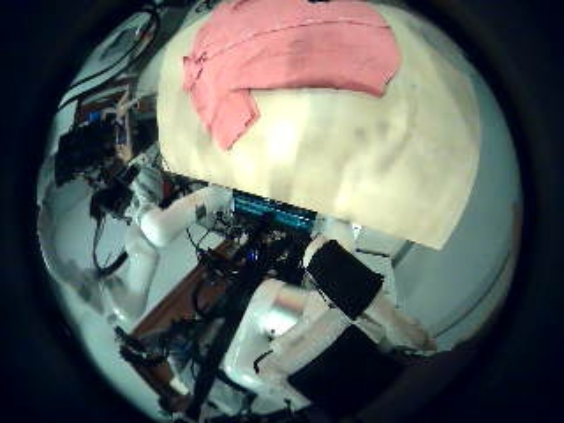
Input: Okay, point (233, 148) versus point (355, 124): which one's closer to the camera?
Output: point (355, 124)
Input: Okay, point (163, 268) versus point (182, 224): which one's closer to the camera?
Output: point (182, 224)
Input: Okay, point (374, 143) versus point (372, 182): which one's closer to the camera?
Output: point (374, 143)
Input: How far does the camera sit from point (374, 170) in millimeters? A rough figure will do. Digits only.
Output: 239
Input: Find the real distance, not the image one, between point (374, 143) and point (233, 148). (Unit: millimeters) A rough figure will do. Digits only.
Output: 358
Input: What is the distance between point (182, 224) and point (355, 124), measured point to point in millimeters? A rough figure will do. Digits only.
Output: 509
